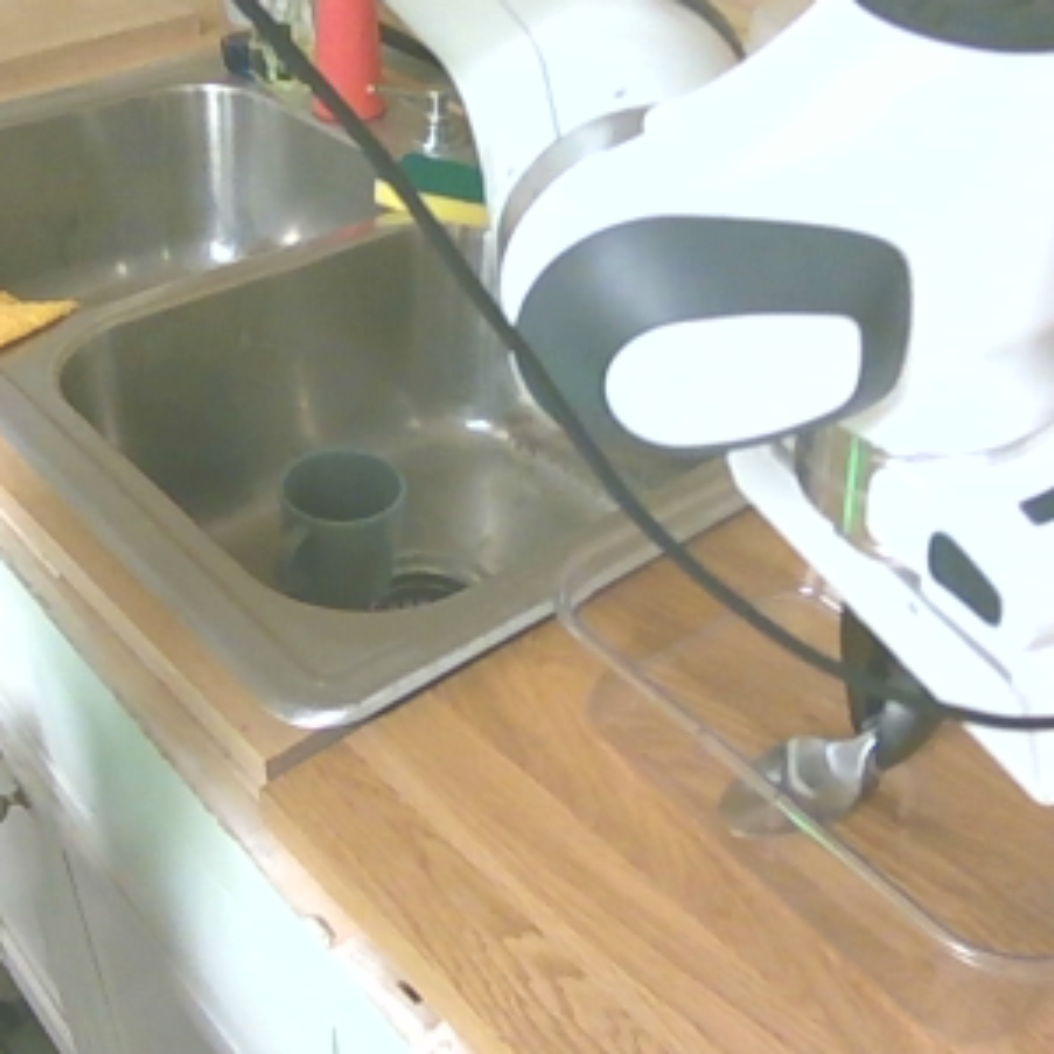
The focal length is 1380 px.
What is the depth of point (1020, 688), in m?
0.434
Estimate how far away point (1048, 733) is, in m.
0.422
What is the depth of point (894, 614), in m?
0.494
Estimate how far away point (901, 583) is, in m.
0.481
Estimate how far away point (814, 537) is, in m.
0.530
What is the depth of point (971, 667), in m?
0.458
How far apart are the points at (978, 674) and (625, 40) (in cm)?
23.5
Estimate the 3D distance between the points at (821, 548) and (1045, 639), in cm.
13.2
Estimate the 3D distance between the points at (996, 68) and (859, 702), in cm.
30.2
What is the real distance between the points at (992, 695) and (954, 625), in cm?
2.6
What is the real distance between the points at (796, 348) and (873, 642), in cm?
20.8
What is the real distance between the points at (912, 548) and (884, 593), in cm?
7.0
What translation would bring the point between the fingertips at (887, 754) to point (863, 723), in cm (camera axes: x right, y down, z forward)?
-1.5, -1.6, -1.5
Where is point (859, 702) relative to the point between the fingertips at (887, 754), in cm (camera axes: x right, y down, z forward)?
-1.8, -2.5, -2.0
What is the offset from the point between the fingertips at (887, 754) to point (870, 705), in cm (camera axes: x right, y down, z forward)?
-1.6, -2.5, -2.8
